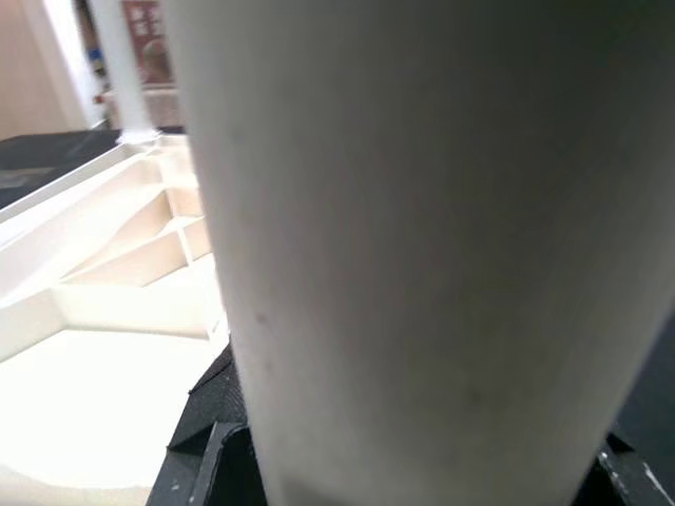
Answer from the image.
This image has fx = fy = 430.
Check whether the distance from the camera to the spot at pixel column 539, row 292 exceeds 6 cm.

no

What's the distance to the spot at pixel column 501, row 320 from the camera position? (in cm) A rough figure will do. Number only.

4

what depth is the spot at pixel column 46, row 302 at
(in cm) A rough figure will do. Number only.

22

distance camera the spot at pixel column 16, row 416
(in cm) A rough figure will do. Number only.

18

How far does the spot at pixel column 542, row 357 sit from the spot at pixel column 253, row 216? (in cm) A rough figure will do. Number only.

4

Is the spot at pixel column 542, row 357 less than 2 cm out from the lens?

no

